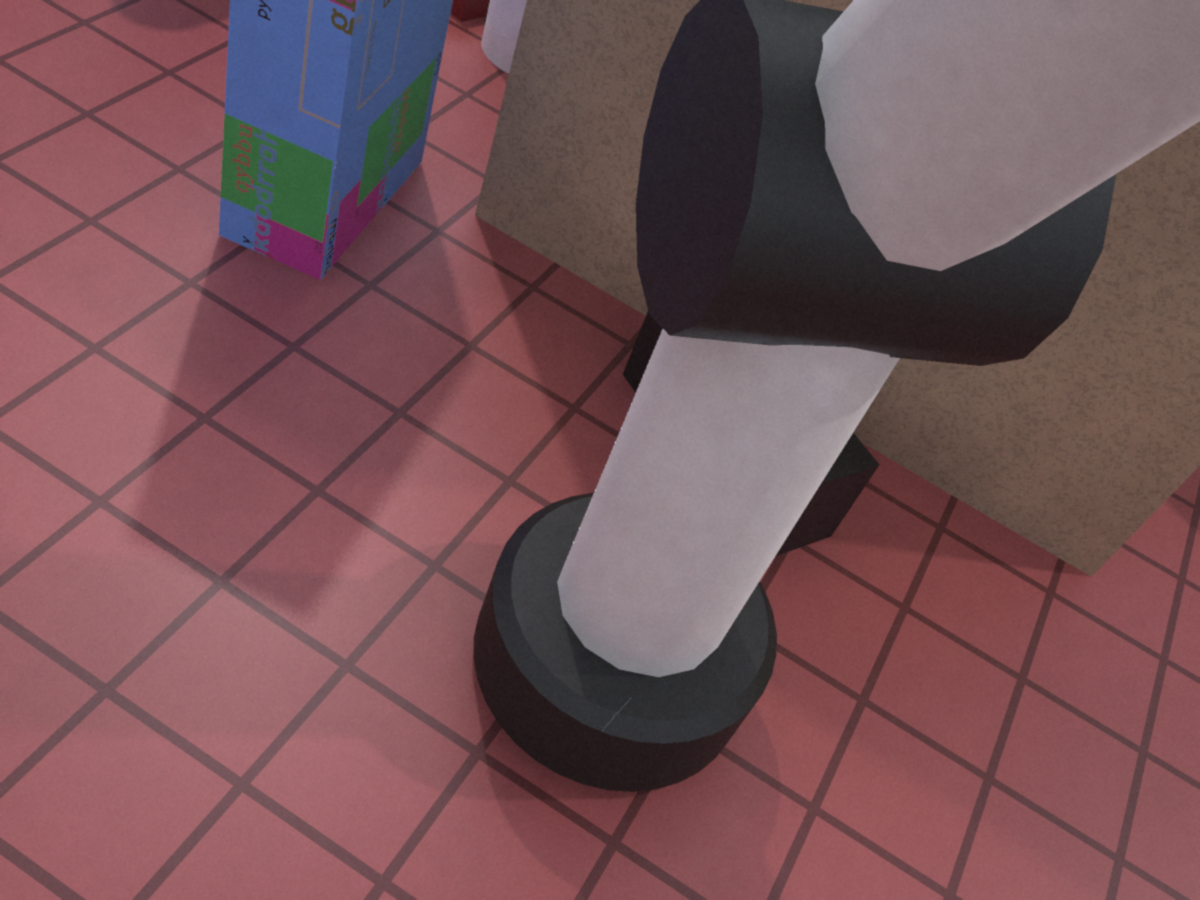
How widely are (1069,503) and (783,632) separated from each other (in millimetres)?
116

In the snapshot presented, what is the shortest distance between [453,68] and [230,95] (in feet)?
0.55

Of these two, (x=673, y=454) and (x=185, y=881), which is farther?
(x=185, y=881)

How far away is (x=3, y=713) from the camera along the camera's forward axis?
11.51 inches

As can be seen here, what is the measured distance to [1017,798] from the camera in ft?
1.16

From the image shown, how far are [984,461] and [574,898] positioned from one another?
0.692 feet

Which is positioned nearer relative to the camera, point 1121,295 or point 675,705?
point 675,705

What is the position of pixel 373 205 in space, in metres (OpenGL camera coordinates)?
(-0.082, 0.088, -0.439)

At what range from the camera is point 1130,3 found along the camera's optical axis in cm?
13.6

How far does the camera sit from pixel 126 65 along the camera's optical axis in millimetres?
467

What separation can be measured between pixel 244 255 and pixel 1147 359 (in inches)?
11.59

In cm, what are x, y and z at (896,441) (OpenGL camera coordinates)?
(10.5, 0.3, -43.1)

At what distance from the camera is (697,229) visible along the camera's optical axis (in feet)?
0.69

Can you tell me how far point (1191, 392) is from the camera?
1.207 feet

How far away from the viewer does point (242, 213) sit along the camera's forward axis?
408 millimetres

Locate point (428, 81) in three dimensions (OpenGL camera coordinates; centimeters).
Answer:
(-6.2, 13.3, -43.9)

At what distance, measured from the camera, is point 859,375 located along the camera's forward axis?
0.23 metres

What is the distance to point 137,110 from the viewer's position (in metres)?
0.45

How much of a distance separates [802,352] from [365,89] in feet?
0.70

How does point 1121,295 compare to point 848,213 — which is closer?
point 848,213

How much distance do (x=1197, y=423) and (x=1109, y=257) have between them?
0.201ft

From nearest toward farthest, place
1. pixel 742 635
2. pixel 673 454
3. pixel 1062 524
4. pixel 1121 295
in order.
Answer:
pixel 673 454 < pixel 742 635 < pixel 1121 295 < pixel 1062 524

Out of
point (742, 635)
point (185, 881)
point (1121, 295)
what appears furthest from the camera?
point (1121, 295)
